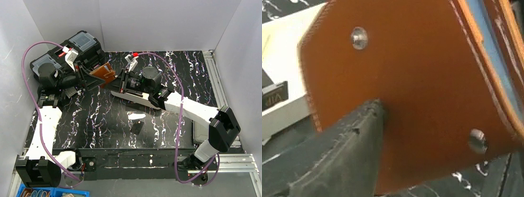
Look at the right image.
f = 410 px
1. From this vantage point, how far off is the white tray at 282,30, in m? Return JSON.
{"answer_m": 0.528}
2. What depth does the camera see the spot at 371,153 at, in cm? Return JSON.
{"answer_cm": 13.4}
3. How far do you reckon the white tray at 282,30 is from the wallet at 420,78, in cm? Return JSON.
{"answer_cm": 43.1}
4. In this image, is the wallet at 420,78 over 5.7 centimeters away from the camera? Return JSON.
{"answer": true}
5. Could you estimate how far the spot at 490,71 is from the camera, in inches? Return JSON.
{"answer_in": 4.3}
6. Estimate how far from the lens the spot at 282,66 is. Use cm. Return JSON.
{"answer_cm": 55.5}
